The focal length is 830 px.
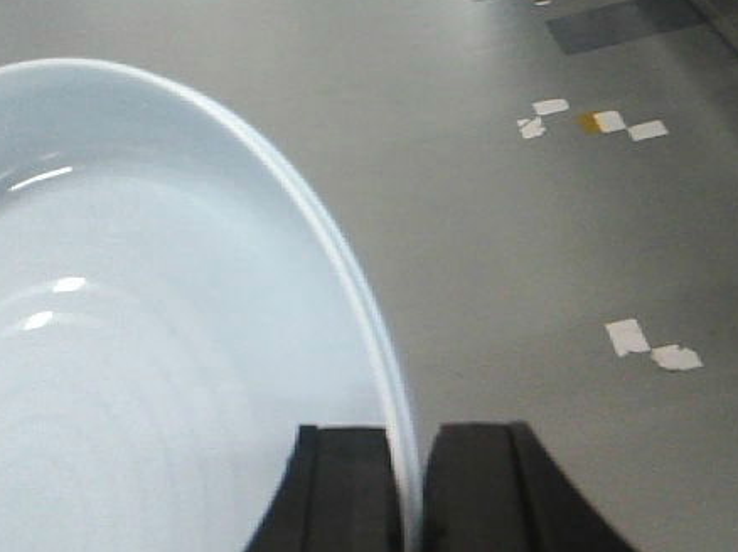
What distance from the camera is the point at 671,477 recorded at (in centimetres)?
112.4

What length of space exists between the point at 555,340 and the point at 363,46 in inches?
41.55

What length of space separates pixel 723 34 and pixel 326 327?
170.3 cm

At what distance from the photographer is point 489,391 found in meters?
1.284

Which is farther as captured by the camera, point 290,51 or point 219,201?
point 290,51

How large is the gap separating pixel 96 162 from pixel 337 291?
7.3cm

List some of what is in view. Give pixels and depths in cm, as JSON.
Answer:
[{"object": "large pale bluish-white plate", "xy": [91, 387], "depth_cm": 19.5}]

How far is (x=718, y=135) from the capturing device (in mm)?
1566

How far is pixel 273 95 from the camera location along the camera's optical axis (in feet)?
6.546

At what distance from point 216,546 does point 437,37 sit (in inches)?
77.32

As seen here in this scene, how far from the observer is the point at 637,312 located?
52.10 inches

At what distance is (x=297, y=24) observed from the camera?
2.211 m

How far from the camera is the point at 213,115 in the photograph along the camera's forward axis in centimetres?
16.4

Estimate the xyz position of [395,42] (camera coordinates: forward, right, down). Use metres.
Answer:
(2.050, 0.064, -0.577)

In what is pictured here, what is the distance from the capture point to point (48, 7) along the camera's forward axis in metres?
2.594

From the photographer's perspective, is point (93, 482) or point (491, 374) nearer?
point (93, 482)

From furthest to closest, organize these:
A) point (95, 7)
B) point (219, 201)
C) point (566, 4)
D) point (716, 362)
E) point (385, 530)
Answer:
1. point (95, 7)
2. point (566, 4)
3. point (716, 362)
4. point (219, 201)
5. point (385, 530)

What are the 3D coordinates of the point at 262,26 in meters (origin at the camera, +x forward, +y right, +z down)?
(2.242, -0.285, -0.671)
